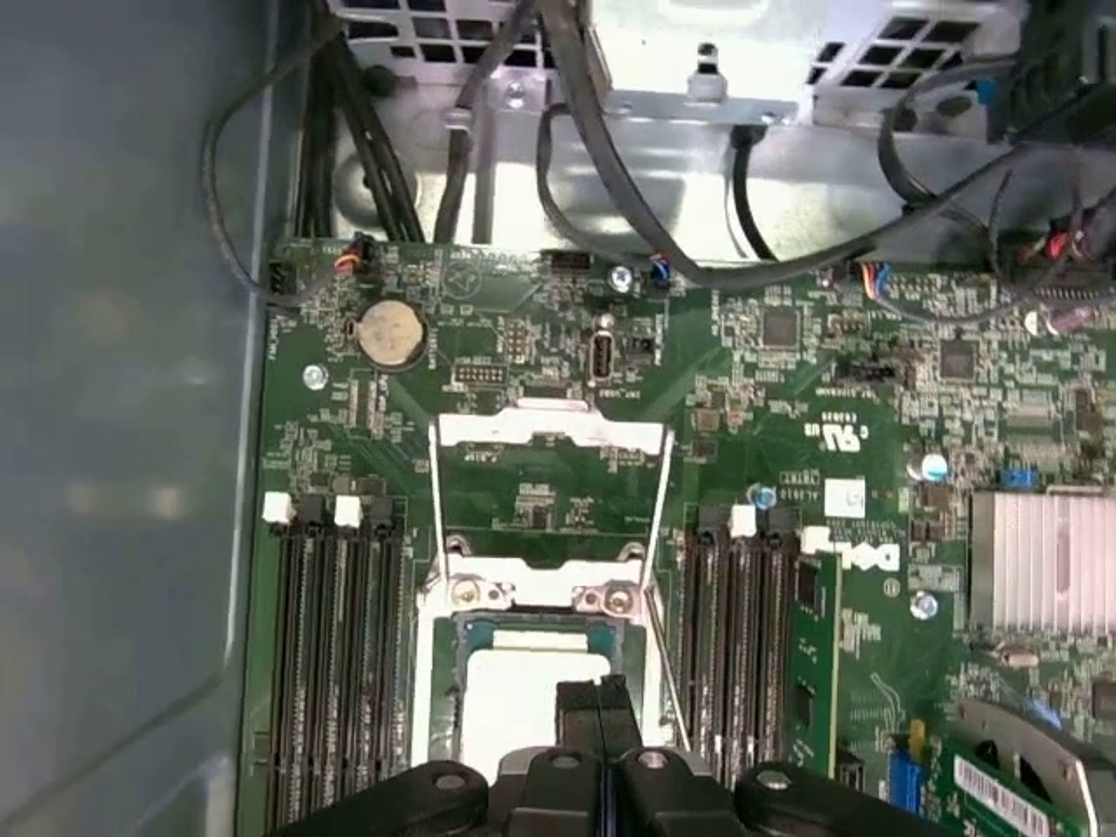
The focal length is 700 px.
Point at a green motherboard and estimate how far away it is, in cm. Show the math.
Pixel: (734, 501)
Edge pixels: (255, 540), (1001, 540)
Size in pixels = 1001 − 255 = 746 px
Real size ≈ 22.8 cm
Distance = focal length × real size ÷ size in pixels = 700 × 22.8 ÷ 746 = 21.4 cm
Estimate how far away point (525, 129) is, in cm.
23.6
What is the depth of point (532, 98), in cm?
23.4
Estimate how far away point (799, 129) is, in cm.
23.9
